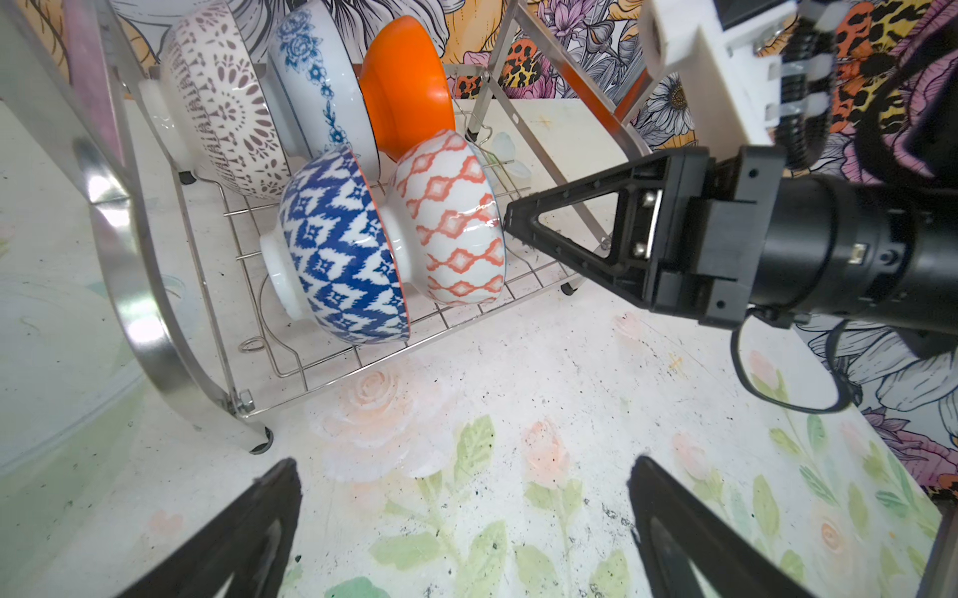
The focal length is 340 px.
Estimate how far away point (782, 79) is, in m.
0.160
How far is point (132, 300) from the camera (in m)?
0.118
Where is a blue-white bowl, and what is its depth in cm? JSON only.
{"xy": [327, 252], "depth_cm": 15.5}
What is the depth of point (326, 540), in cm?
21.7
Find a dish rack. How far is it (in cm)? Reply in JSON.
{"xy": [71, 129], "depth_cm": 10.6}
